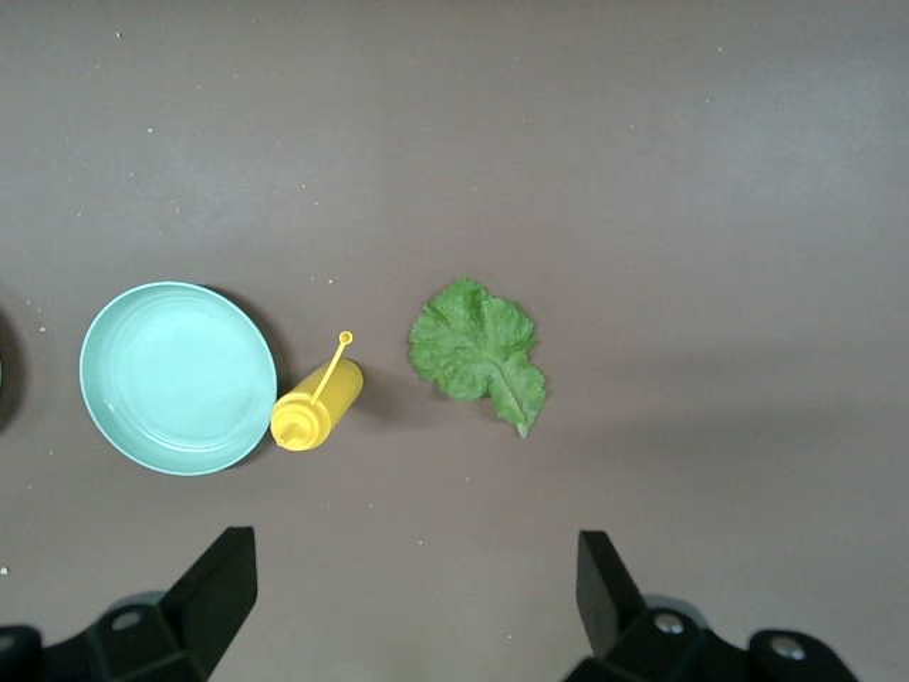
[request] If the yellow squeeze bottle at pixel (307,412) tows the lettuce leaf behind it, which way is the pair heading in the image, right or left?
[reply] left
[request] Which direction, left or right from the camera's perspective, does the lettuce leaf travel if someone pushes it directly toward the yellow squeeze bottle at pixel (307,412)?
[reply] left
